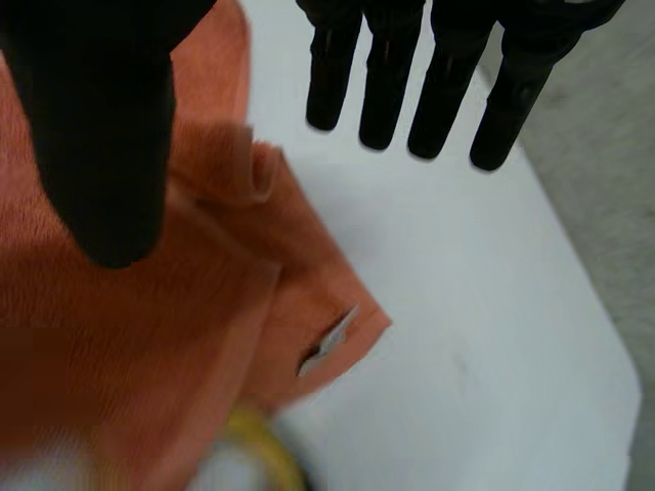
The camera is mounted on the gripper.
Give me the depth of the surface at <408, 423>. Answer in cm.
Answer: 28.4 centimetres
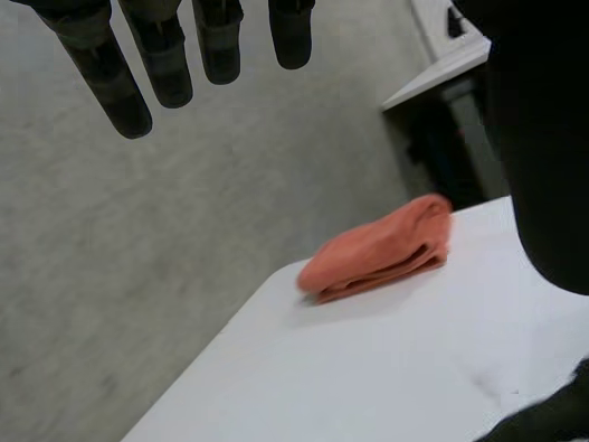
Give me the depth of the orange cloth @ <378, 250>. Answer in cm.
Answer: 58.7 centimetres
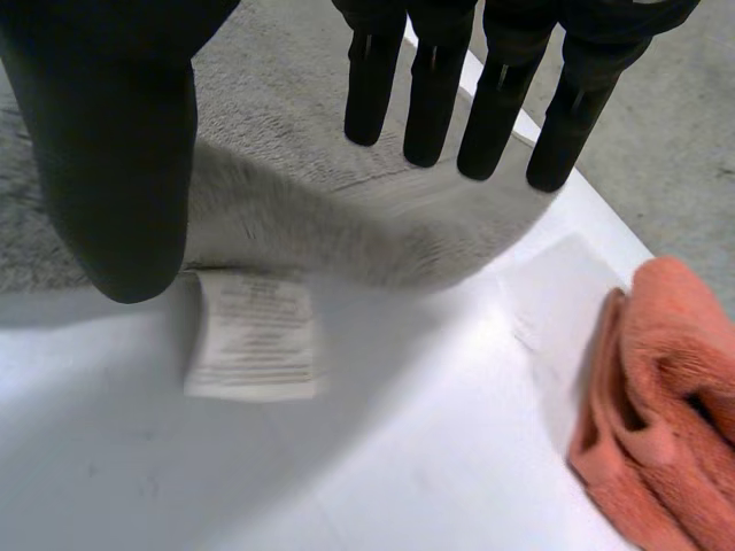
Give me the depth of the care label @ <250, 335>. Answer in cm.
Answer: 15.6 centimetres
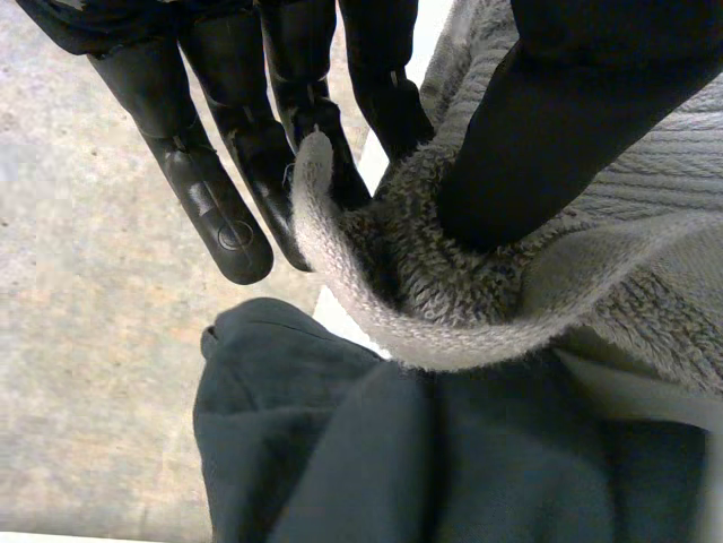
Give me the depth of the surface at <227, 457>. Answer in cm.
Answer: 17.1 centimetres
